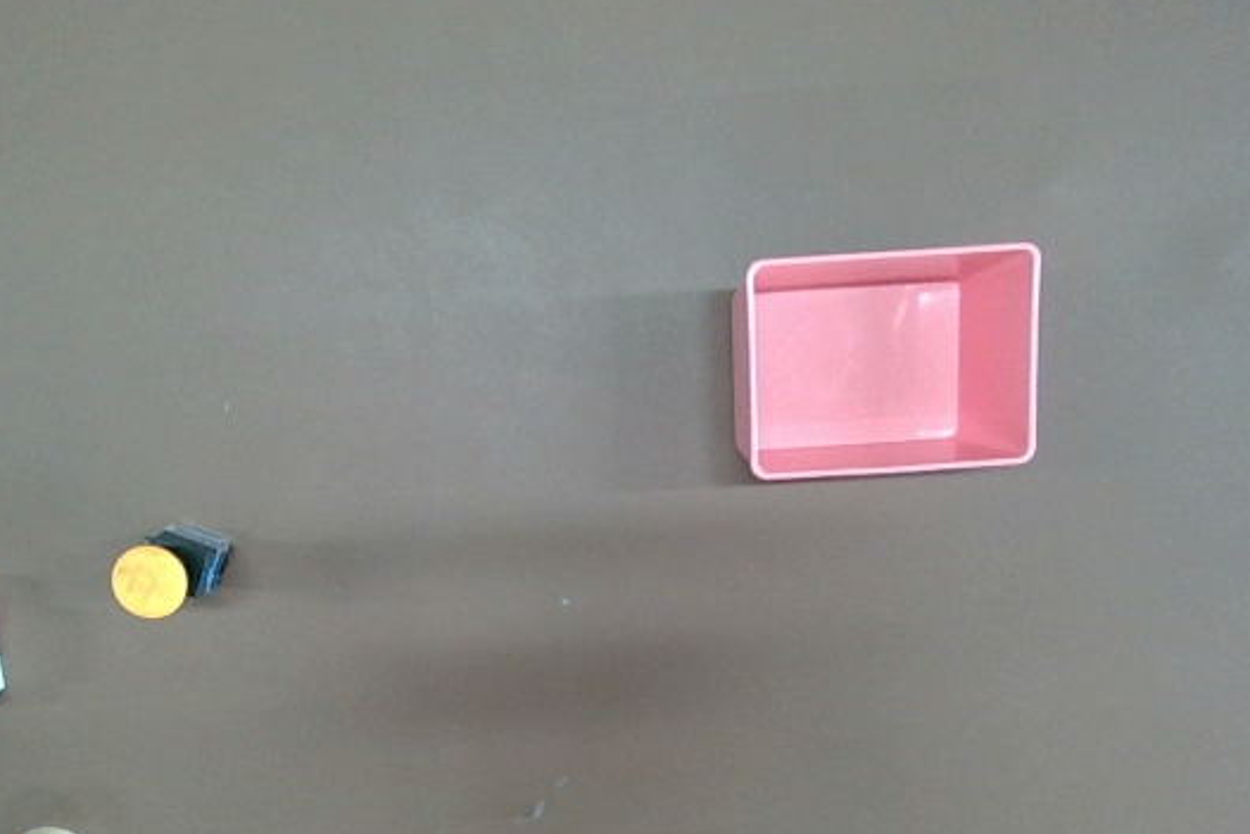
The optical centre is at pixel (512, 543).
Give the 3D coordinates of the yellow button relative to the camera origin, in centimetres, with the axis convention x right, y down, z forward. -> (-18.8, 2.0, 47.8)
